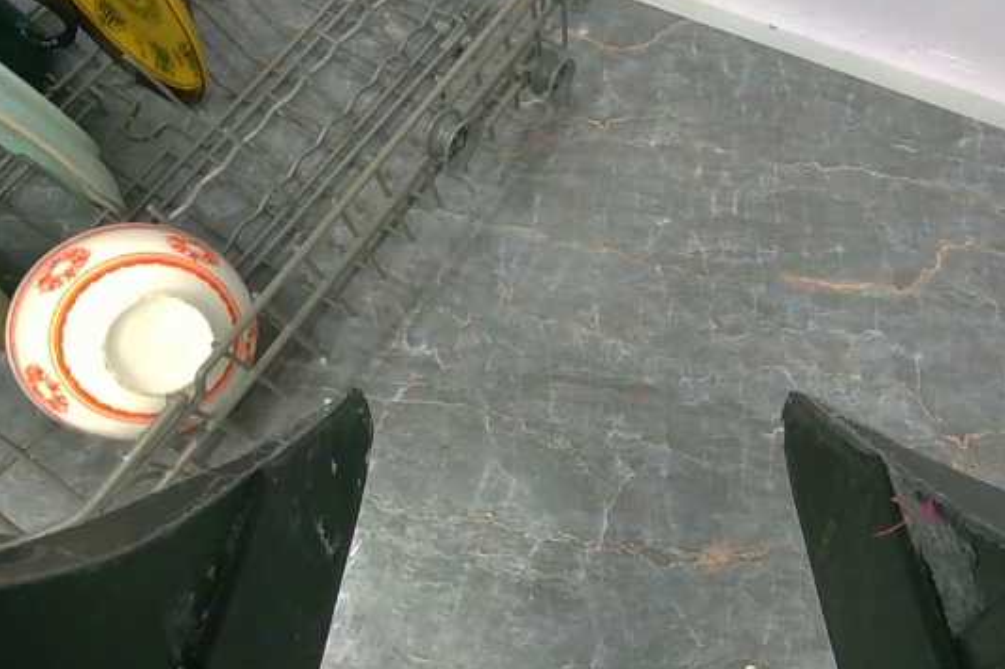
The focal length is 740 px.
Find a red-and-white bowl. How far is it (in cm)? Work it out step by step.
Position in the image: (121, 313)
Opposite edges: (52, 415), (179, 232)
Apparent size = sqrt((179 - 52)^2 + (415 - 232)^2) = 223 px
True size: about 10.3 cm
Distance from the camera = focal length * true size / apparent size = 740 * 10.3 / 223 = 34.2 cm
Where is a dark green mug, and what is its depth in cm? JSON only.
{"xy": [19, 44], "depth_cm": 47.5}
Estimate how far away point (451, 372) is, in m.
0.426
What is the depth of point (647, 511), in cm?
39.5
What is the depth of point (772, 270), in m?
0.448
